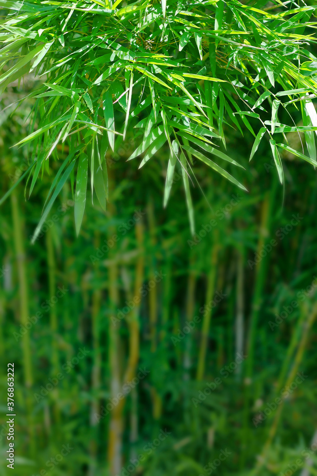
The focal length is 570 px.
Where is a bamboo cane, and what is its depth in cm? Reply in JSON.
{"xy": [24, 315], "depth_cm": 471.2}
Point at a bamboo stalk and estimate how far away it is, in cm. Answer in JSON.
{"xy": [256, 310], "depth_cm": 472.5}
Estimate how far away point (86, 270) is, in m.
4.732
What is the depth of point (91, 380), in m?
4.888
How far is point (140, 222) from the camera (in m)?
4.559
